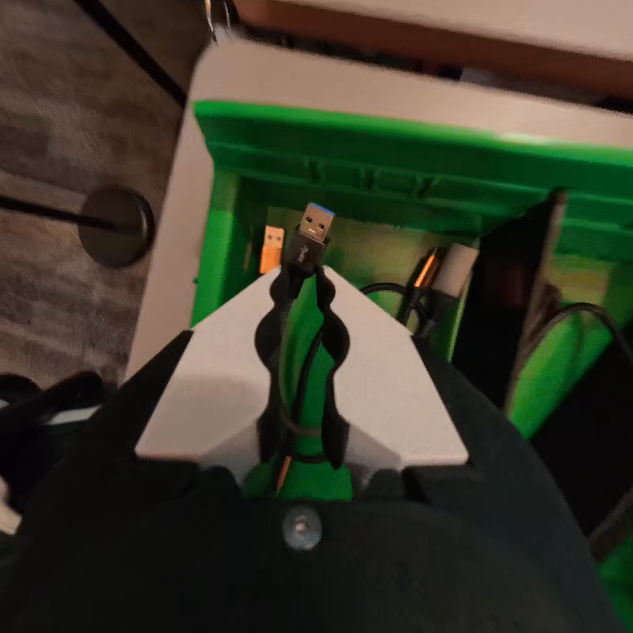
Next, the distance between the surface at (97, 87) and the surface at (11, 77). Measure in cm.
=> 30.7 cm
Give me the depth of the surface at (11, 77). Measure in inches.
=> The depth is 38.2 in.
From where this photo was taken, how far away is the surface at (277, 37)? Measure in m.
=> About 0.223 m.
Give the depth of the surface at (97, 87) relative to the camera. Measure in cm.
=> About 94.3 cm.
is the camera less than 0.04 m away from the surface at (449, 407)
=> no
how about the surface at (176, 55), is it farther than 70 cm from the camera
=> yes
